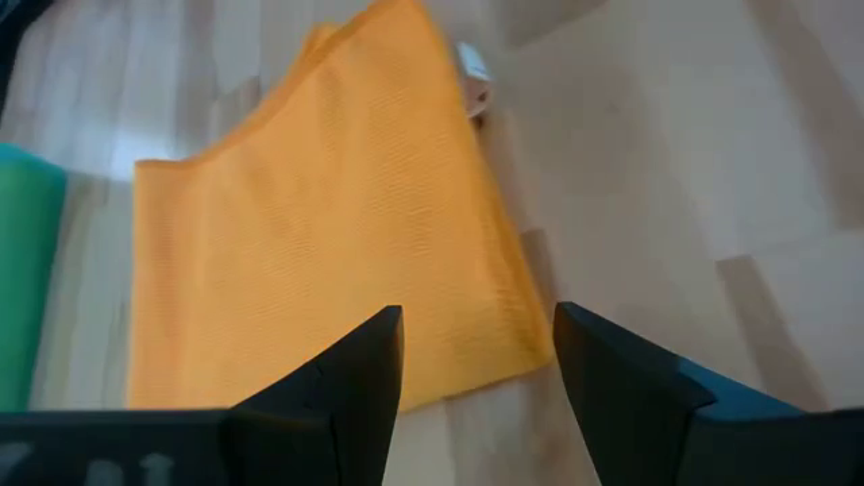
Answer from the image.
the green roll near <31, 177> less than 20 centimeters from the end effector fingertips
No.
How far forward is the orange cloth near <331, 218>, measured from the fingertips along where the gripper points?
About 0.078 meters, forward only.
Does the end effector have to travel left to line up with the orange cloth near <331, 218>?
Yes.
